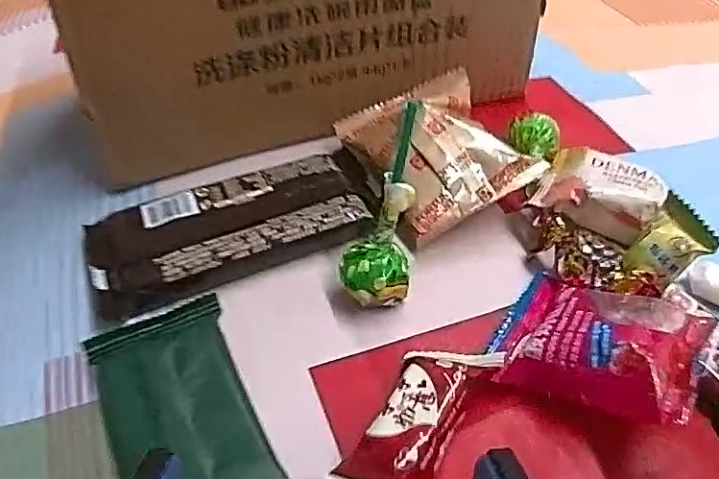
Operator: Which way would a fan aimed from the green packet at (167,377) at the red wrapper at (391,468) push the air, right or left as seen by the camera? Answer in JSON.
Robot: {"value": "right"}
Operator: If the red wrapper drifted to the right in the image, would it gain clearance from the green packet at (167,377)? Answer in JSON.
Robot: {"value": "yes"}
